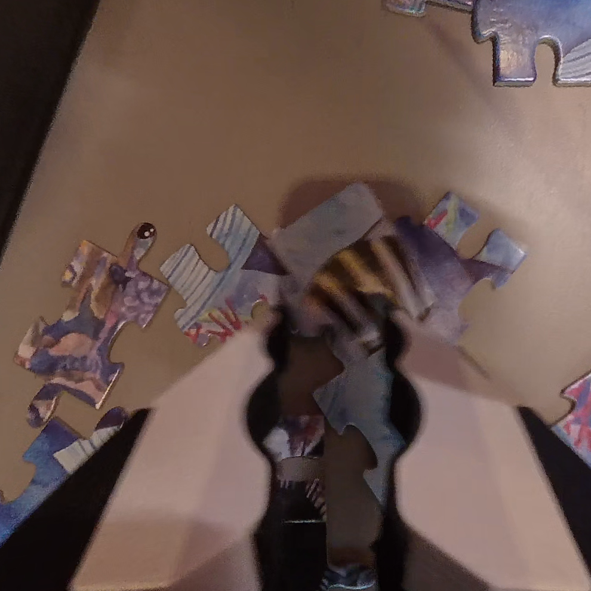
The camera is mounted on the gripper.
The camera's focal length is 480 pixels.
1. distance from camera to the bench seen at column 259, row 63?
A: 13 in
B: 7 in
B
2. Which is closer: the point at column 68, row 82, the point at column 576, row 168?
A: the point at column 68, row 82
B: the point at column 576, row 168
B
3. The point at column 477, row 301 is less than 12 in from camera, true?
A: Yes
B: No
A
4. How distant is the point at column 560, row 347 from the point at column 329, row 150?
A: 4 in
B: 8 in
A
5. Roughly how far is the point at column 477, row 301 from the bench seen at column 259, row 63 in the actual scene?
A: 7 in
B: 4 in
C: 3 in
B
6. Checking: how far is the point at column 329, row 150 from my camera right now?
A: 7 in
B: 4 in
A
